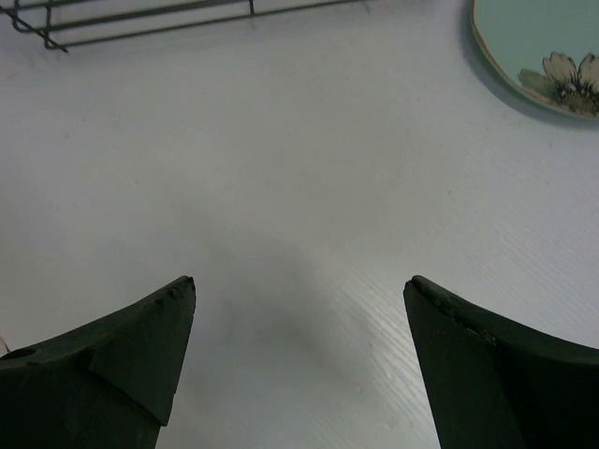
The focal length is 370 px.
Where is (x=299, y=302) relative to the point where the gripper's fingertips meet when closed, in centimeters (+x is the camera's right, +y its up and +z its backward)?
(-0.1, -3.4, -12.8)

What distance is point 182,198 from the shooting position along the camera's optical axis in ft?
0.99

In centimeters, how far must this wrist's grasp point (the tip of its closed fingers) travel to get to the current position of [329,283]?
13.3

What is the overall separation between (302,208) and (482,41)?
0.20 m

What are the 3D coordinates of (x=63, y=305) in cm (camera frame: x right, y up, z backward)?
(-19.1, -6.2, -28.8)

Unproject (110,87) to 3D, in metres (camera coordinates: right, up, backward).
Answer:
(-0.177, 0.128, -0.334)

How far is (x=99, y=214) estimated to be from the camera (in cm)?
30.5

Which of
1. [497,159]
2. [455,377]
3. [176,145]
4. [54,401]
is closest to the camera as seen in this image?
[54,401]

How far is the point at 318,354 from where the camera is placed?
10.49 inches

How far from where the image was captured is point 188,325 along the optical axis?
0.463 feet

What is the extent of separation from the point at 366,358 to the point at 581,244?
0.599 ft

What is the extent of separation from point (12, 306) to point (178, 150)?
182 millimetres

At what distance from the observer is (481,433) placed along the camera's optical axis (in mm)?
86

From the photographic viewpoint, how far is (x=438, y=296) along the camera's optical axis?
11.6 centimetres

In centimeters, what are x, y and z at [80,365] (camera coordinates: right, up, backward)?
(-4.5, -2.8, -7.3)

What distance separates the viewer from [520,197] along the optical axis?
284 millimetres

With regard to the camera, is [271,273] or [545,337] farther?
[271,273]

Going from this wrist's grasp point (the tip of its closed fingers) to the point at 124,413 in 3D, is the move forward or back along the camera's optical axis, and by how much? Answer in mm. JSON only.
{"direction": "back", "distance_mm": 59}

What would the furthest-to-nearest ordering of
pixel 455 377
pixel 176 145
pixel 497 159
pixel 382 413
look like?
pixel 176 145 > pixel 497 159 > pixel 382 413 > pixel 455 377

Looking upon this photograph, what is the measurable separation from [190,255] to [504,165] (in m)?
0.26

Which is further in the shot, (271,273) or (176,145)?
(176,145)

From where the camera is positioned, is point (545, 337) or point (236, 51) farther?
point (236, 51)

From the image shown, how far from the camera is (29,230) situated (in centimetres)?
30.6

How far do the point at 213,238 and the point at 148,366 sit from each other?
194 millimetres

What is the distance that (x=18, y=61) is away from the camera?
349 millimetres

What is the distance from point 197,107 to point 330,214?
0.501ft

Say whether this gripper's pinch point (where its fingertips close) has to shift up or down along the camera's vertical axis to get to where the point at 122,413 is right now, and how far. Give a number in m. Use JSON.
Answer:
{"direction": "down", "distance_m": 0.022}
